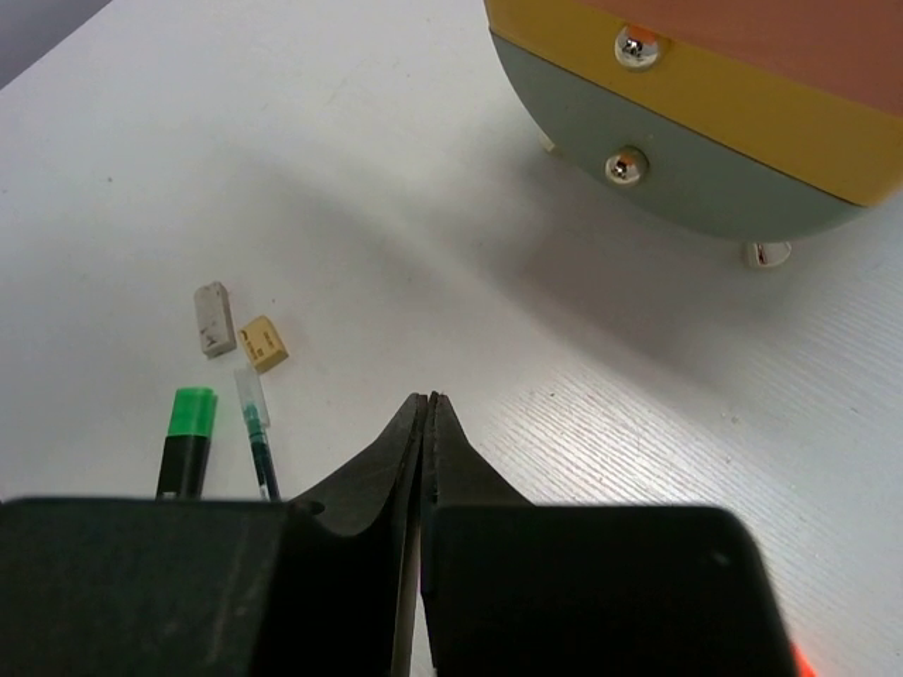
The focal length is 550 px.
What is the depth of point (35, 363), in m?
0.418
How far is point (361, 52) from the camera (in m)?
0.488
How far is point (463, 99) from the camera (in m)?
0.435
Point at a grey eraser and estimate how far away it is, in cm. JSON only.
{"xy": [212, 299], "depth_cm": 39.1}
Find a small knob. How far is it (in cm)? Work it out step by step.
Location: (628, 165)
Edge pixels: (614, 155), (639, 181)
Span in pixels = √((639 − 614)² + (181 − 155)²) = 36 px
Physical span ≈ 2.0 cm
Distance from the camera = focal length × physical span ÷ span in pixels = 550 × 2.0 ÷ 36 = 30.6 cm
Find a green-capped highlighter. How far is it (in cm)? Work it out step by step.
Location: (186, 447)
Edge pixels: (165, 440), (209, 448)
Span in pixels = √((209 − 165)² + (448 − 440)²) = 45 px
Physical span ≈ 2.7 cm
Distance from the camera = focal length × physical span ÷ span in pixels = 550 × 2.7 ÷ 45 = 33.0 cm
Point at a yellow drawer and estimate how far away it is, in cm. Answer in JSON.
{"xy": [835, 144], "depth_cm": 21.0}
